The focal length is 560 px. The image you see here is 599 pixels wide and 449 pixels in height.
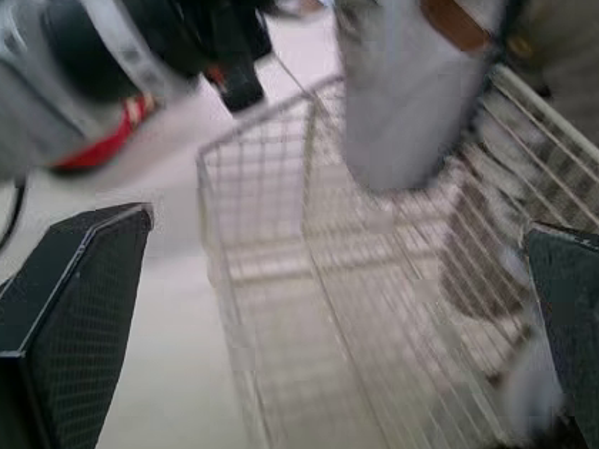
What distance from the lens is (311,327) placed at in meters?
0.345

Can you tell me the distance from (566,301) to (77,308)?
7.3 cm

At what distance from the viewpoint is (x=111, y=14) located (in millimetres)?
170

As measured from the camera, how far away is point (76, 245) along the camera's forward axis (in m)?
0.075

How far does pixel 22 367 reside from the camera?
0.199 ft

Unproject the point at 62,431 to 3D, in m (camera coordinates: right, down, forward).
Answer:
(-0.028, 0.024, 0.066)

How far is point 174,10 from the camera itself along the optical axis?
17.1 centimetres

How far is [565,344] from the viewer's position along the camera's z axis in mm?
89

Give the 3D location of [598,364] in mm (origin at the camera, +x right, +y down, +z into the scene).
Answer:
(42, 20, 79)

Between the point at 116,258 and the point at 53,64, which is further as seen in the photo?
the point at 53,64

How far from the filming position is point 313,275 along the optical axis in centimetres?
37.4

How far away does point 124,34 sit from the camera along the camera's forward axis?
173mm

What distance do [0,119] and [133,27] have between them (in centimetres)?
5.8

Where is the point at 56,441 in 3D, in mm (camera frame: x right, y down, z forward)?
(-28, 25, 65)

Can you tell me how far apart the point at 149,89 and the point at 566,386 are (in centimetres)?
15.5

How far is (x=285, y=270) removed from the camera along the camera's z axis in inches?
14.76

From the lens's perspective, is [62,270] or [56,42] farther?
[56,42]

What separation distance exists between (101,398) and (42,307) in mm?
19

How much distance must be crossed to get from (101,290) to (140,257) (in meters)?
0.019

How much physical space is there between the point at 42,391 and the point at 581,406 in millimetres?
75
